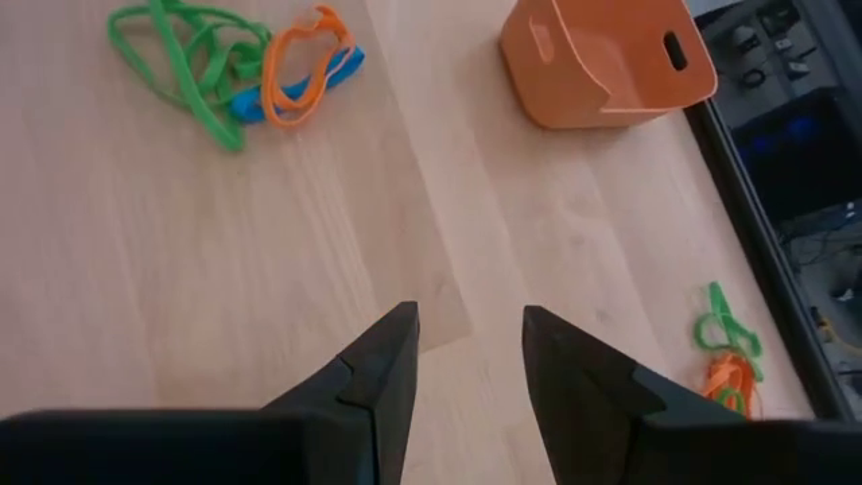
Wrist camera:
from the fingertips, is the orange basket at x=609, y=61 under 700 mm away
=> Yes.
